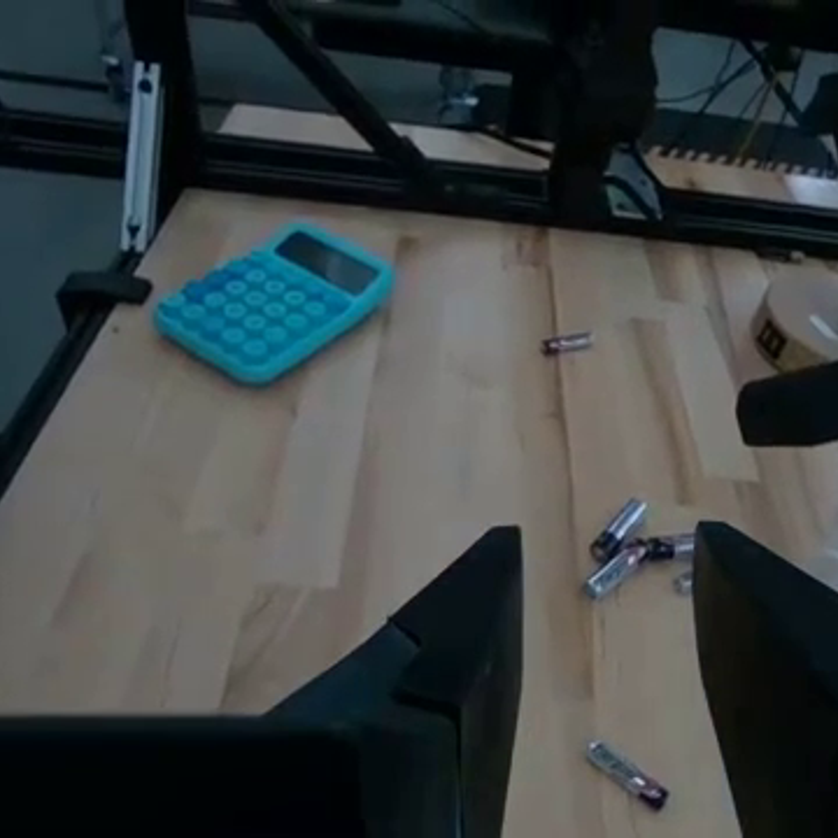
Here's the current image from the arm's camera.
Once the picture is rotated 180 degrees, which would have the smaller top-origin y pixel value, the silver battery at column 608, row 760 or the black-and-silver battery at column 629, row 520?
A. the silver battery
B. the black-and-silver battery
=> A
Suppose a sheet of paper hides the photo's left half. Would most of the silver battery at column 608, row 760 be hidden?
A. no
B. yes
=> A
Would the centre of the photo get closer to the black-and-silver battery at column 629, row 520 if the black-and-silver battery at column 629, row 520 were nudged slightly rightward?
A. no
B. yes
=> A
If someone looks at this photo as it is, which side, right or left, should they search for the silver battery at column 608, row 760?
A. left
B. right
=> B
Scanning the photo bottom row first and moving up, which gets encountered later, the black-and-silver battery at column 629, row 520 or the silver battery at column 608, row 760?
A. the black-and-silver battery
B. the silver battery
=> A
